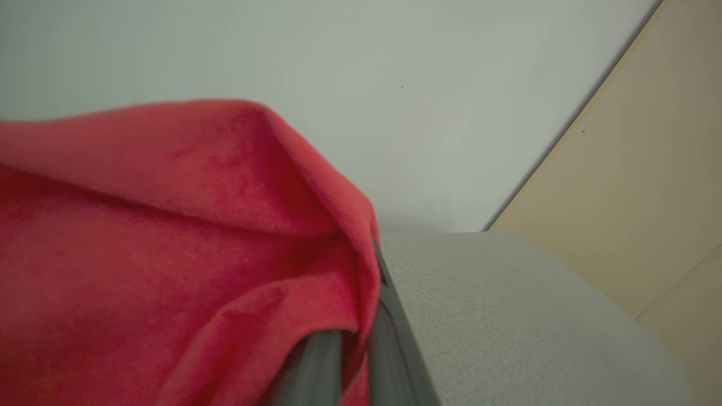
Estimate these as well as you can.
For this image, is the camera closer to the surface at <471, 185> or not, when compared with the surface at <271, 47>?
No.
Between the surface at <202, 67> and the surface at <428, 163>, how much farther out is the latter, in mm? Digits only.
335
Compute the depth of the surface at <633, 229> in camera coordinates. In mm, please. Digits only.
635
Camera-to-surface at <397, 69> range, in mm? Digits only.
489
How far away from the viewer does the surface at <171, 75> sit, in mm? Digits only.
340
